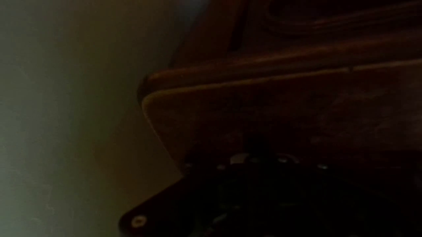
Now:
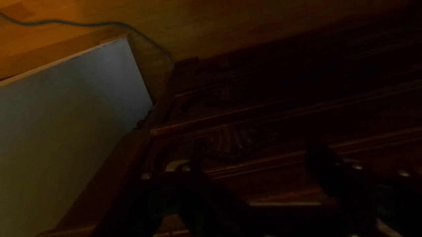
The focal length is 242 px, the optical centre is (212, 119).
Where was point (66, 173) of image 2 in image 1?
[138, 48]
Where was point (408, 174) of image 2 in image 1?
on the gripper
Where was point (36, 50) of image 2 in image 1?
out of view
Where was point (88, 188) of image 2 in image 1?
[190, 40]
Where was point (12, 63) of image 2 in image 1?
out of view
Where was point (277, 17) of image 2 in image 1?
out of view
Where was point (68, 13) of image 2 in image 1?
out of view
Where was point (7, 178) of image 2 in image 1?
[86, 35]
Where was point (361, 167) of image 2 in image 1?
on the gripper
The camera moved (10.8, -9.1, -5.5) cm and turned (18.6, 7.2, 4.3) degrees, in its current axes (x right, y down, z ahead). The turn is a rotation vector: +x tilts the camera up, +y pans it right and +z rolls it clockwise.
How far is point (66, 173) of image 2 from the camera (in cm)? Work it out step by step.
In image 1: (138, 48)
Lens distortion: small
Without the rotation = (138, 48) rotated by (-18.6, -7.2, -4.3) degrees = (104, 134)
Disparity in y = 134 − 173 = -39 px
Pixels from centre = 134 − 119 = 15 px
Depth = (focal length × move down − pixels from centre × move ahead) / disparity = (242 × (-9.1) − 15 × (-5.5)) / (-39) = (-2202.2 − (-82.5)) / (-39) = -2119.7 / (-39) = 54.4 cm
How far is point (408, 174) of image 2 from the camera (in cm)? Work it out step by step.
In image 1: it moves with the camera, so can't triangulate
Estimated depth ≈ 11.1 cm
